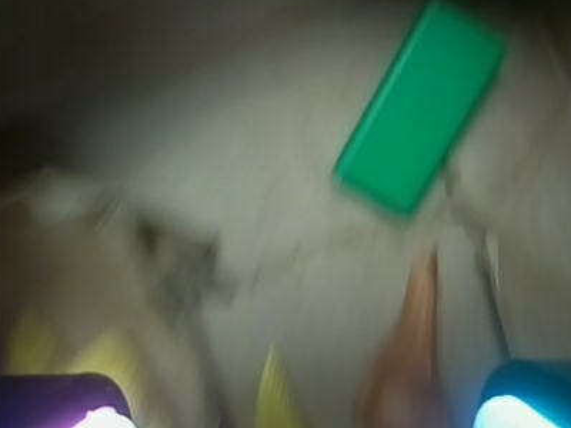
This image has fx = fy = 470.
### Find the true width of the green block. Use inches. Leave out the unit.
1.3

### Please report the distance between the lens and the green block. Use inches. Leave out the unit.
6.2

### how long is the green block actually, not in the image
Use inches. Leave out the unit.
2.8

